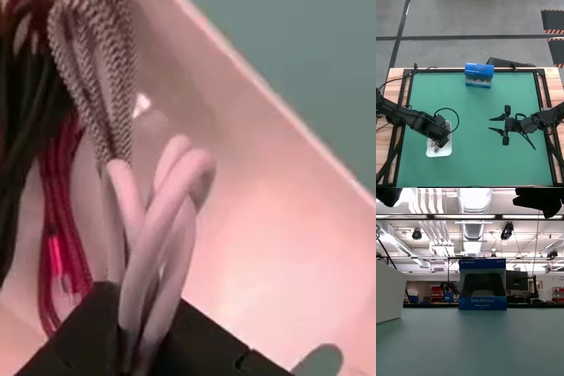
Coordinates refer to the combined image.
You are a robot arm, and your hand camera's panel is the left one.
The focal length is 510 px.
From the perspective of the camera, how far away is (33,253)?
22.9 centimetres

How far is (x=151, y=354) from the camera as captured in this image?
0.276ft

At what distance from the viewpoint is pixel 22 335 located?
0.765 feet

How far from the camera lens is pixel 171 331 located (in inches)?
3.21

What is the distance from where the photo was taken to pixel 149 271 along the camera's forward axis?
0.291ft

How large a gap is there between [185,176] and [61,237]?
5.34 inches

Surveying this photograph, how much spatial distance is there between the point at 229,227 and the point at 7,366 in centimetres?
13.3

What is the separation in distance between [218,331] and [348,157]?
0.266m

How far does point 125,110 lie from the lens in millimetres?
195

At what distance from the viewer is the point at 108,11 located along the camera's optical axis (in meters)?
0.185

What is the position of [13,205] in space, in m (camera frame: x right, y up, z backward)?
(-0.076, -0.008, -0.211)

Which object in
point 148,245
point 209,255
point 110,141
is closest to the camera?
point 148,245

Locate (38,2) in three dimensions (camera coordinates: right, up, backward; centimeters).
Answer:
(-6.2, 7.7, -20.5)

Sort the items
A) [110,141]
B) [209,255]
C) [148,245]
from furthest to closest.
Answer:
[209,255], [110,141], [148,245]

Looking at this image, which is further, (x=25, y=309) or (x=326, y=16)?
(x=326, y=16)

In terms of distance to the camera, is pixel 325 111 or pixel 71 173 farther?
pixel 325 111

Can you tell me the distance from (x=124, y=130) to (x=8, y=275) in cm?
9.1

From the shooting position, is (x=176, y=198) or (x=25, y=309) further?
(x=25, y=309)

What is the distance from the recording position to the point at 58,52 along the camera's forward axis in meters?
0.183

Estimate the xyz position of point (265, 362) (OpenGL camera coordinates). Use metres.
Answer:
(0.010, -0.024, -0.073)

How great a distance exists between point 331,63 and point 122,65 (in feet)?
0.547

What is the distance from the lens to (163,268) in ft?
0.300

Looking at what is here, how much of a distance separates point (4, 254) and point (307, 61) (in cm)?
20.2
